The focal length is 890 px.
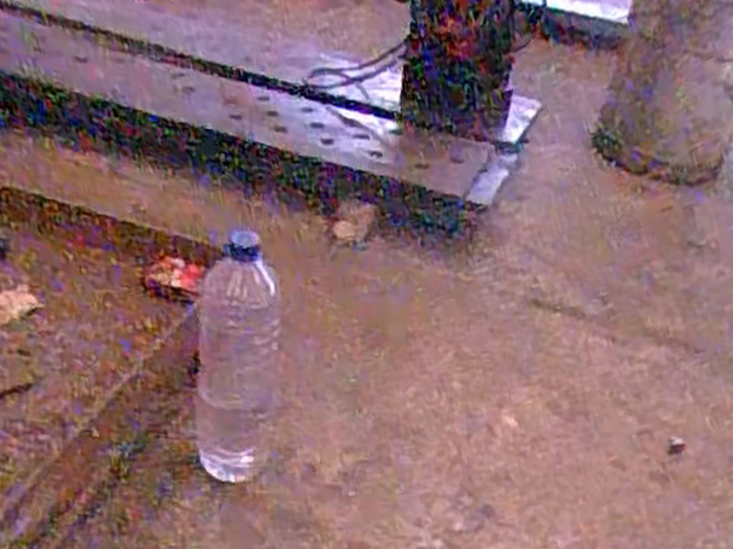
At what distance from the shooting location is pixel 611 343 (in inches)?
54.88

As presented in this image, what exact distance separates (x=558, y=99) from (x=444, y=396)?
0.785 m

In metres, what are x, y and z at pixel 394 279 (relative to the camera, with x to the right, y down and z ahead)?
(0.046, 0.008, 1.471)

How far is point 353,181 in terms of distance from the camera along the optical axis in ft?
5.003

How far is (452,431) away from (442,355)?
9.20 inches

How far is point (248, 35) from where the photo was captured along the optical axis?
5.938 feet

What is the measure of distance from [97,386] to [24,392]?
0.077 meters

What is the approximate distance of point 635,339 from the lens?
1.417m

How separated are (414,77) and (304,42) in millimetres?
259

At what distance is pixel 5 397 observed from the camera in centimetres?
98.4

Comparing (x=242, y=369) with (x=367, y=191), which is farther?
(x=367, y=191)

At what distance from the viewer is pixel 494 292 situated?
1459mm

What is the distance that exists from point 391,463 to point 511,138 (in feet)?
2.616

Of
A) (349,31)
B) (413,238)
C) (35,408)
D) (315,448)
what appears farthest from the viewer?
(349,31)

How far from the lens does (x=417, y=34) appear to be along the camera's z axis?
5.330 ft

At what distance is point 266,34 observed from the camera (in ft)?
5.743

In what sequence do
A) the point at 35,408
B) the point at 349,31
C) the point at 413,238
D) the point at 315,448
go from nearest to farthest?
the point at 35,408
the point at 315,448
the point at 413,238
the point at 349,31

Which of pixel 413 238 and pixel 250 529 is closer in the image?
pixel 250 529

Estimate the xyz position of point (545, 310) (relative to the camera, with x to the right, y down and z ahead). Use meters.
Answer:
(0.290, 0.059, 1.442)

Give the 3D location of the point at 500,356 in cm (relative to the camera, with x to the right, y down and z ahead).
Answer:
(20.6, 12.6, 136.8)

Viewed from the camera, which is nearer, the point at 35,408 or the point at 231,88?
the point at 35,408

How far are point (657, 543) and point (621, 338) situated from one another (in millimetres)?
423

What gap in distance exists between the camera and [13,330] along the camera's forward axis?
1.065m
